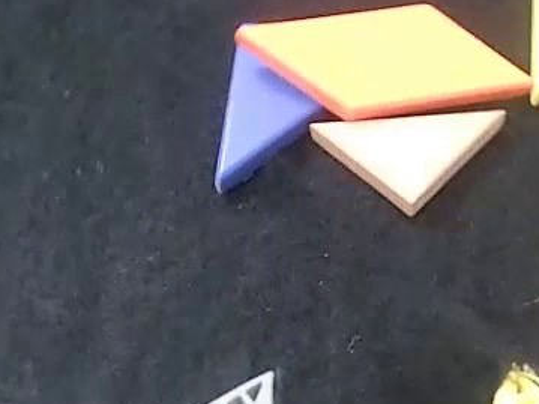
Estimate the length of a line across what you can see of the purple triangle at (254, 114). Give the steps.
Actual size ≈ 2.8 cm
Opposite edges: (216, 166), (282, 78)
Size in pixels = √((282 - 216)² + (166 - 78)²) = 110 px
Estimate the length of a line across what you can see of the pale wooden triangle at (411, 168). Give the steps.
Actual size ≈ 2.4 cm
Opposite edges: (408, 117), (415, 213)
Size in pixels = √((415 - 408)² + (213 - 117)²) = 96 px
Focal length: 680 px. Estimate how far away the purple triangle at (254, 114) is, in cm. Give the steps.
Depth = focal length × actual size / size in pixels = 680 × 2.8 / 110 = 17.3 cm
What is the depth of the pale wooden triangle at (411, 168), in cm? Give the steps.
Depth = focal length × actual size / size in pixels = 680 × 2.4 / 96 = 17.0 cm
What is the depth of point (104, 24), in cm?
19.9
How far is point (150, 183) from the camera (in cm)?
18.0
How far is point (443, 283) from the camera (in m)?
0.163
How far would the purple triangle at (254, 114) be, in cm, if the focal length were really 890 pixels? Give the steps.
Depth = focal length × actual size / size in pixels = 890 × 2.8 / 110 = 22.7 cm
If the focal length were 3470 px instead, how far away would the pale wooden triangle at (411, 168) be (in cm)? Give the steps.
Depth = focal length × actual size / size in pixels = 3470 × 2.4 / 96 = 86.8 cm
